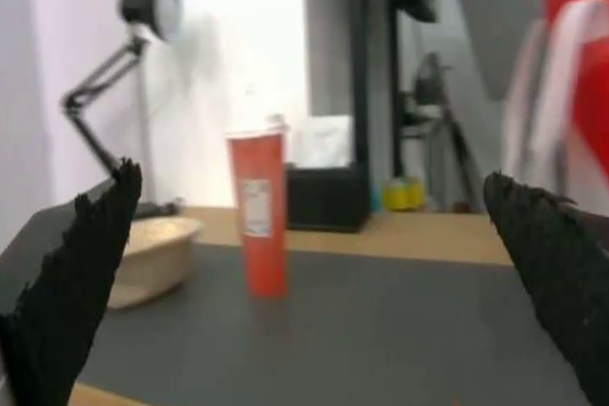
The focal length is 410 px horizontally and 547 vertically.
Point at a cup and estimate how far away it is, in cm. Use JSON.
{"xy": [256, 148], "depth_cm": 54.0}
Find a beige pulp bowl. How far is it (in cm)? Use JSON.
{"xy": [157, 258], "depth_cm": 57.4}
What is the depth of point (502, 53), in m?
1.83
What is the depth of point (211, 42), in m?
1.11
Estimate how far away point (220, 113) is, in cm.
111.7
